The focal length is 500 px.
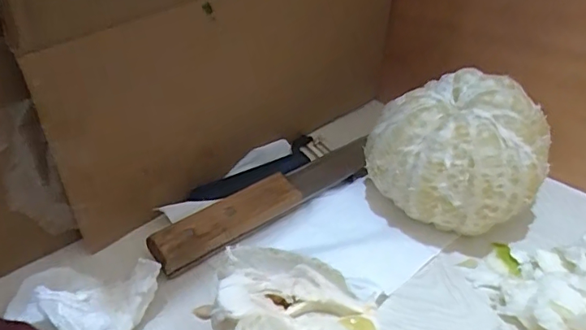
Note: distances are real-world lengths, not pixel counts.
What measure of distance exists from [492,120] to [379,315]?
0.141 meters

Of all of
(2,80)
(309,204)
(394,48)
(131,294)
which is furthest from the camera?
(394,48)

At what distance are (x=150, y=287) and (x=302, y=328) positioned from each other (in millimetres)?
104

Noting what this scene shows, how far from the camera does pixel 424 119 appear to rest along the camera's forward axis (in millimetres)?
327

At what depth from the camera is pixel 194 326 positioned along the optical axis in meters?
0.297

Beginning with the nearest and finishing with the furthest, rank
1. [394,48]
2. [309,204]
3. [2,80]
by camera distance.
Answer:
1. [2,80]
2. [309,204]
3. [394,48]

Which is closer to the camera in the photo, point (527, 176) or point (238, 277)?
point (238, 277)

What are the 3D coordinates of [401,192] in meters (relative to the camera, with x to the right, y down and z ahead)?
(0.071, 0.018, 0.331)

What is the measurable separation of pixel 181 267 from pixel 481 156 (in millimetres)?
201

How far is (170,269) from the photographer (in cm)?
32.1

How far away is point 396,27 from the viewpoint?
43.4cm

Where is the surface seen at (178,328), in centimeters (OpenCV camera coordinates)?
(-6.8, 9.7, 29.6)

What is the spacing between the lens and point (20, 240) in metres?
0.307

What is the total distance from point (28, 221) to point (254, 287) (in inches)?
5.93

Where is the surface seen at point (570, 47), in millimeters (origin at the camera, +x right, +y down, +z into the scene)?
(210, -89, 380)

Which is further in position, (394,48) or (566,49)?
(394,48)

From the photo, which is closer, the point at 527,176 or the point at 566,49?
the point at 527,176

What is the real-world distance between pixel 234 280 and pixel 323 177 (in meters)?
0.162

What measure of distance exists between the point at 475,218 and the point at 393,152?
2.58 inches

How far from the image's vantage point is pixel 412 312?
30.0 cm

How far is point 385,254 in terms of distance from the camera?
33.4 centimetres

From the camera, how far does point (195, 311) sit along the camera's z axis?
0.302m

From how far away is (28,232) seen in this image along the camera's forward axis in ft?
1.000
